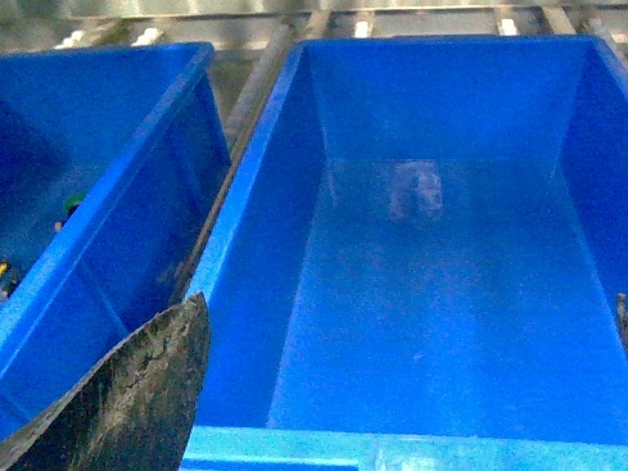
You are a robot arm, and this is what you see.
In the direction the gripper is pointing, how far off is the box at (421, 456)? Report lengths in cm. 6.4
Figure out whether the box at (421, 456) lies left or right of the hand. right
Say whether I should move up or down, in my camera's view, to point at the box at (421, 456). down
